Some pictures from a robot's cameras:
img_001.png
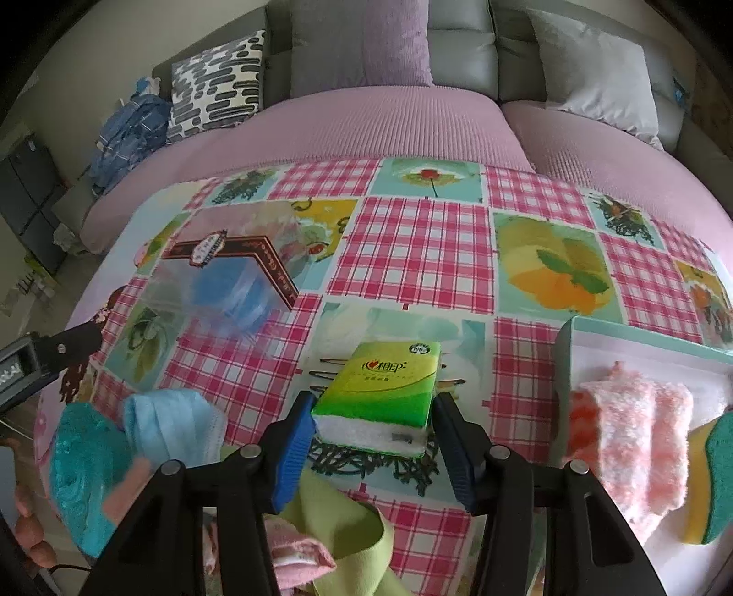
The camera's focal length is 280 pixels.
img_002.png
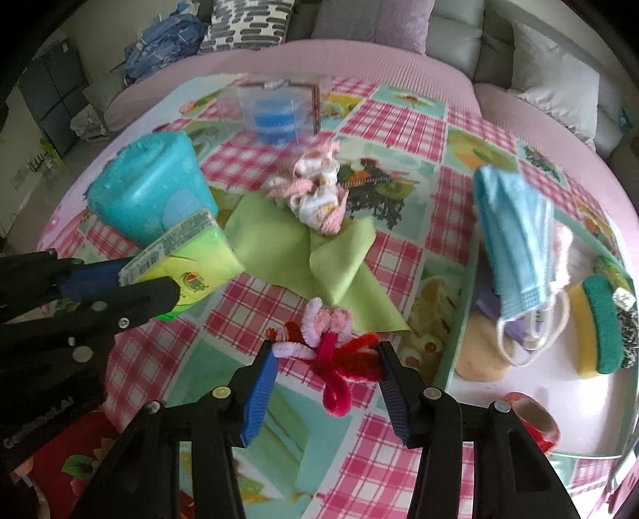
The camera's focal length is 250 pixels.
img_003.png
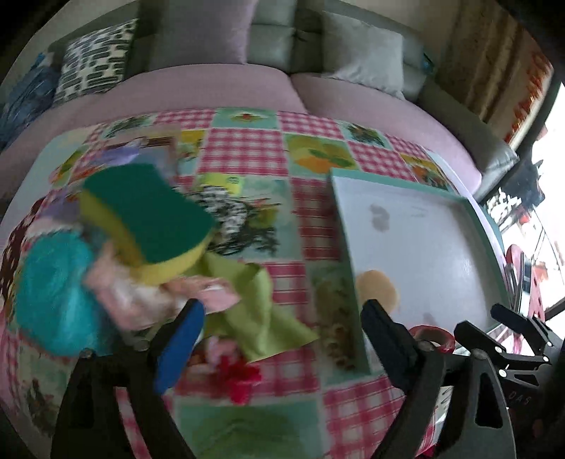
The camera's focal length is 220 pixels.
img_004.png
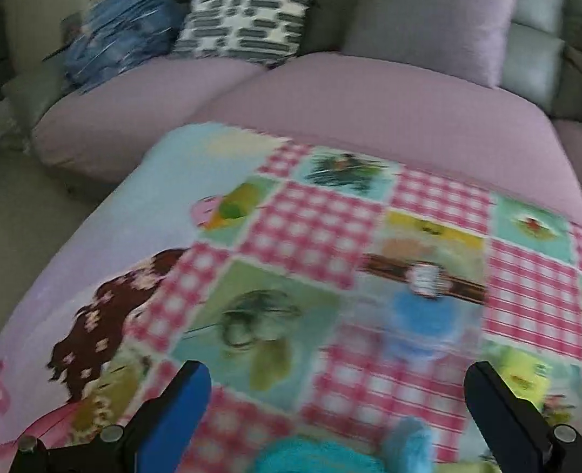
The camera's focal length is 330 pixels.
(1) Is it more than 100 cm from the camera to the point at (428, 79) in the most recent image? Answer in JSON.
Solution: {"value": false}
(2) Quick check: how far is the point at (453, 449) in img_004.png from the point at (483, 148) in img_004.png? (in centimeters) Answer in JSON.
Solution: {"value_cm": 45.1}
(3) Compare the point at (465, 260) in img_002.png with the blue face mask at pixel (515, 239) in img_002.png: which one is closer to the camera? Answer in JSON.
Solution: {"value": "blue face mask at pixel (515, 239) in img_002.png"}
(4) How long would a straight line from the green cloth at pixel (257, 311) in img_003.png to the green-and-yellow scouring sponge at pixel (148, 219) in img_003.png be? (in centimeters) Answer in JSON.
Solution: {"value_cm": 10.4}
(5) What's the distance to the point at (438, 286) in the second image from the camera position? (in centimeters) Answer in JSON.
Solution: {"value_cm": 16.5}
